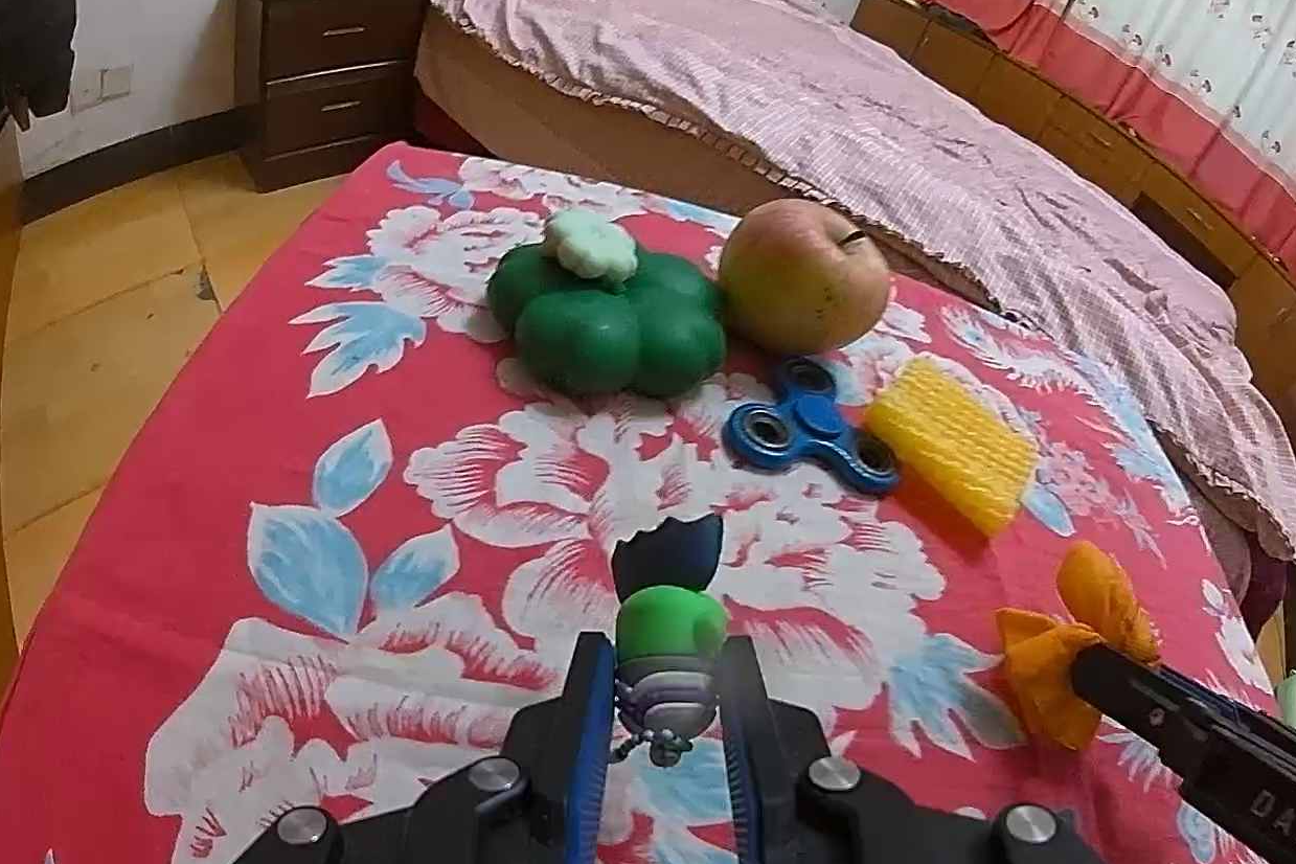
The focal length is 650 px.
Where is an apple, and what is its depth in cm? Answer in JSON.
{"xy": [805, 285], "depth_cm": 23.7}
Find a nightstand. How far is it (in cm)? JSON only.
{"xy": [323, 43], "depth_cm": 98.9}
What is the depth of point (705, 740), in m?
0.160
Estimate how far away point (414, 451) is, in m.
0.191
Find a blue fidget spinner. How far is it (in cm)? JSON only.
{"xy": [805, 426], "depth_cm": 23.9}
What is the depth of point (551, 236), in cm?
21.8
